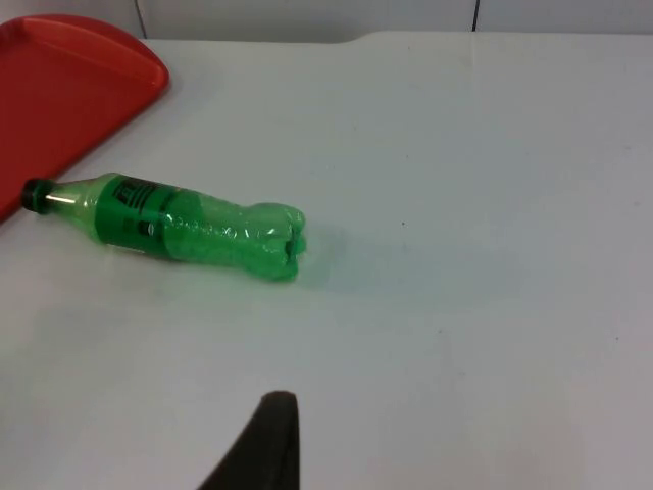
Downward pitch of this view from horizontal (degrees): 48
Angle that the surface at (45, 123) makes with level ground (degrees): 1
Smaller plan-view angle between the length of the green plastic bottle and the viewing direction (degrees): 73
